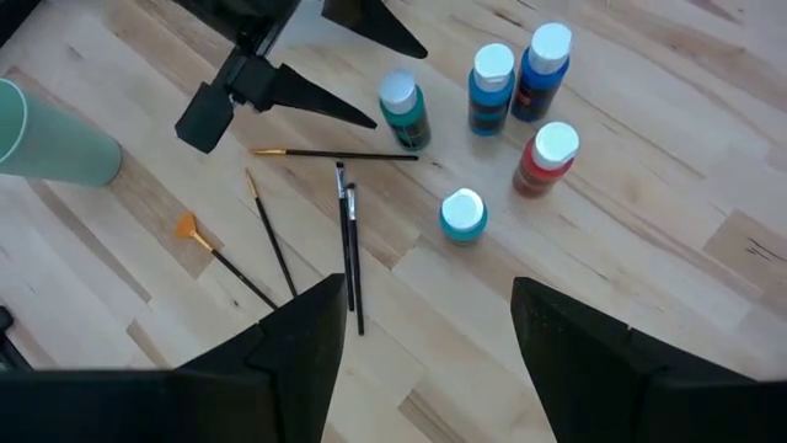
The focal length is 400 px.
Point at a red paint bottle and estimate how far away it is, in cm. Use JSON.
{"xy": [553, 147], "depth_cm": 25.6}
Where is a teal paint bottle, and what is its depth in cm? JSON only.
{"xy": [402, 106], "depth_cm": 28.5}
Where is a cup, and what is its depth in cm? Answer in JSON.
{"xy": [53, 148], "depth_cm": 35.6}
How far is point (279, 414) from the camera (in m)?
0.062
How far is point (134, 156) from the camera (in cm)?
43.3
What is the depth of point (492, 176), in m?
0.359
